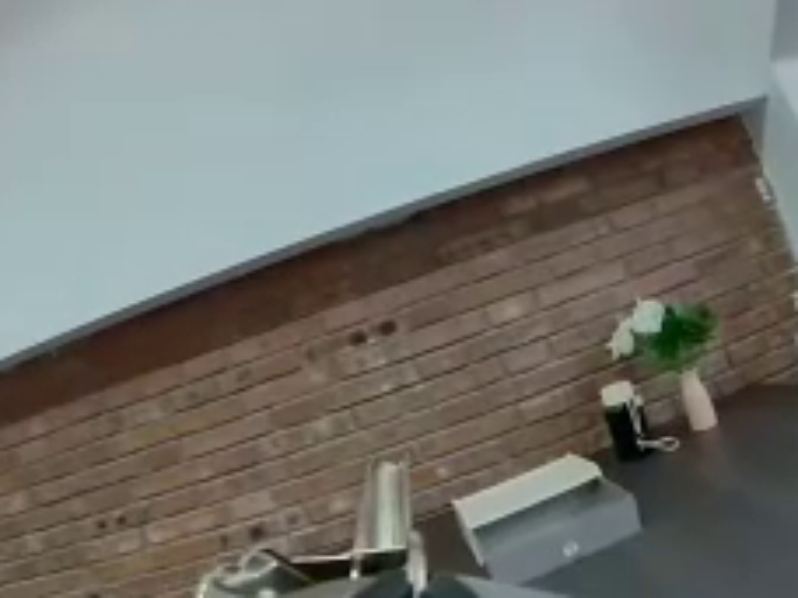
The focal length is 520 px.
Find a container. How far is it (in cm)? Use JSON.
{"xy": [568, 533], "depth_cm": 71.6}
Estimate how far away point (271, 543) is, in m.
1.161
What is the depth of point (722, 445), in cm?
90.8
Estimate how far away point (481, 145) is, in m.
1.100
